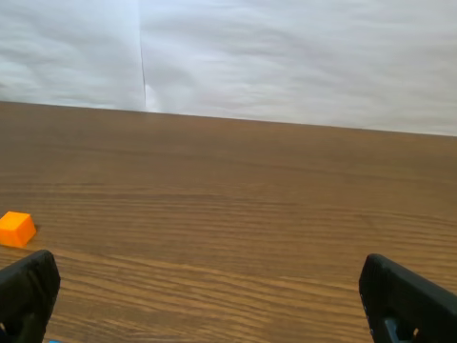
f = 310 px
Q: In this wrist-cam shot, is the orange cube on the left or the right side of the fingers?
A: For alignment with the orange cube, the direction of travel is left.
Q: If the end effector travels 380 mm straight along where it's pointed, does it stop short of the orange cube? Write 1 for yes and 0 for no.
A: 0
